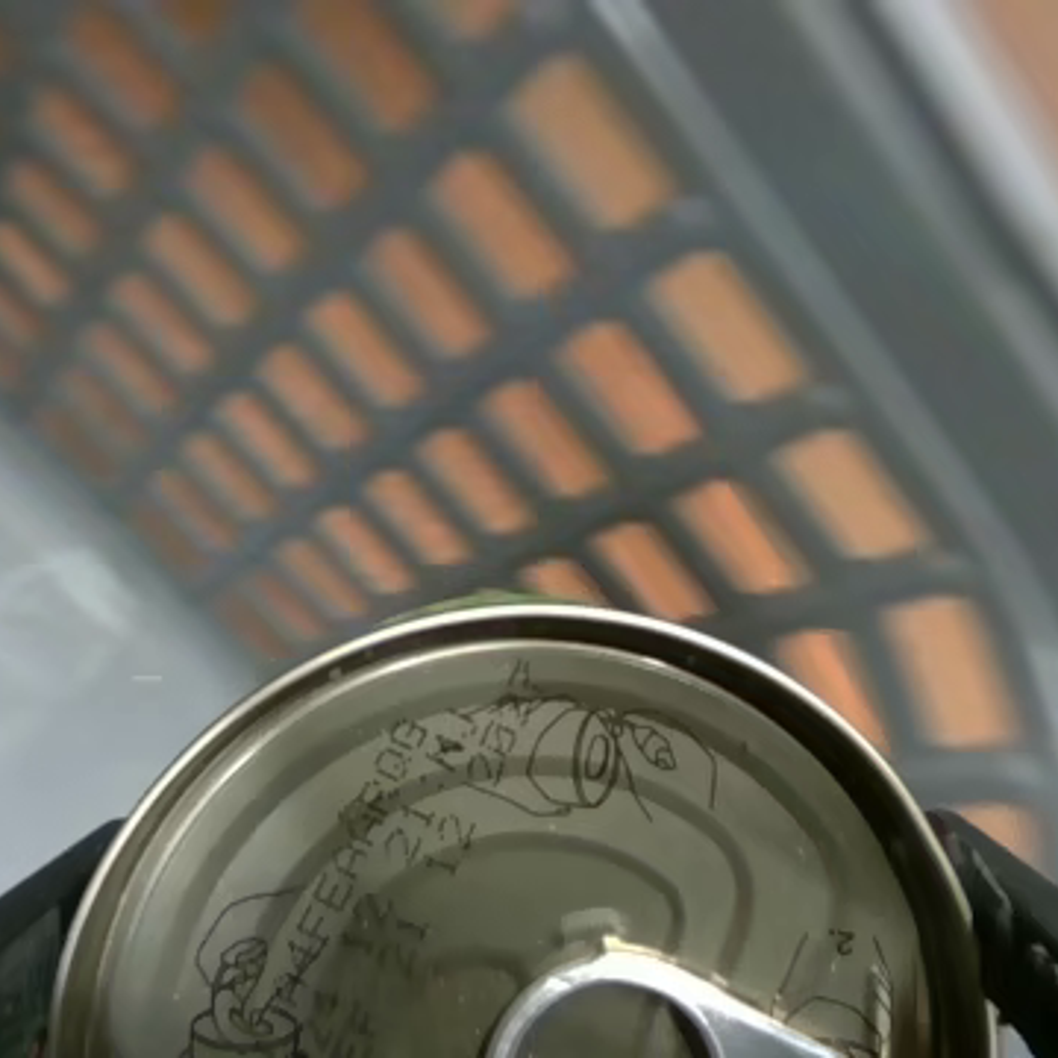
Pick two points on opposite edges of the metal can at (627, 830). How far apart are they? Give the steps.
Actual size ≈ 6.9 cm
Edge pixels: (124, 830), (927, 830)
Size in the image = 927 - 124 = 803 px
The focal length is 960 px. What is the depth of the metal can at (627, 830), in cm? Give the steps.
Distance from the camera = focal length · actual size / size in the image = 960 · 6.9 / 803 = 8.2 cm
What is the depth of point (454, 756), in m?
0.082
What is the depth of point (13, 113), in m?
0.200
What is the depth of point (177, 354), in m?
0.225
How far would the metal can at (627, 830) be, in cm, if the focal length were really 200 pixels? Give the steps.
Distance from the camera = focal length · actual size / size in the image = 200 · 6.9 / 803 = 1.7 cm
